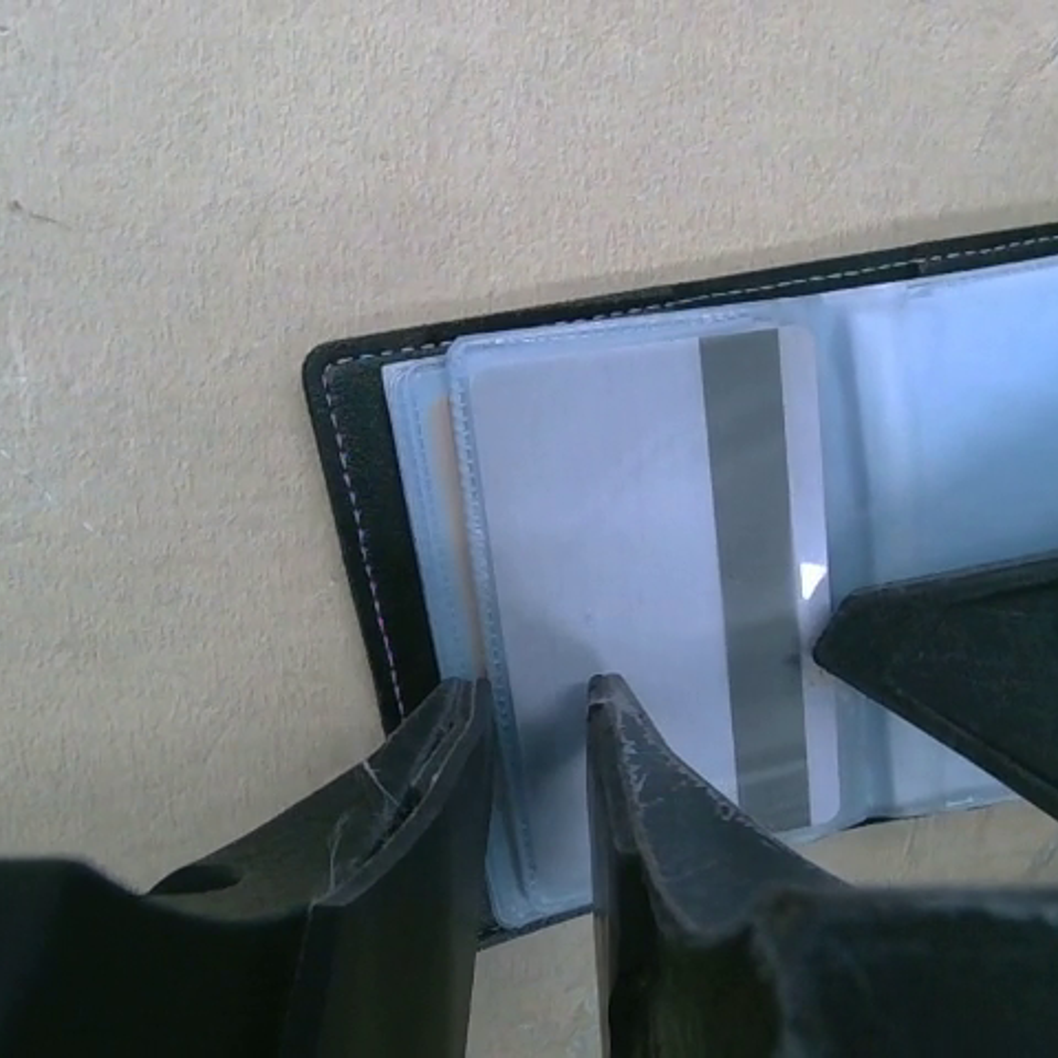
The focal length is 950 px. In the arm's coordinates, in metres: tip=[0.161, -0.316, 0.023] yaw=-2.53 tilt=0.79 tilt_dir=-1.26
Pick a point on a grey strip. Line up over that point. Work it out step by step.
Grey strip: at (746, 413)
Spot straight below the gripper: (536, 696)
Gap right in the image ≈ 0.033 m
Gap up in the image ≈ 0.045 m
Image right, in the arm's axes = (cos(yaw), sin(yaw)) = (cos(-2.53), sin(-2.53)) = (-0.819, -0.574)
Image up, in the arm's axes = (-sin(yaw), cos(yaw)) = (0.574, -0.819)
Move = gap right × image right + gap up × image up = 0.033 × (-0.819, -0.574) + 0.045 × (0.574, -0.819) = (-0.001, -0.056) m
Goal = tip + move = (0.161, -0.316) + (-0.001, -0.056) = (0.160, -0.372) m
Length of the move = √((-0.001)² + (-0.056)²) = 0.056 m
Lined up to begin with (within 0.02 m)? 0.056 ≥ 0.02, so no
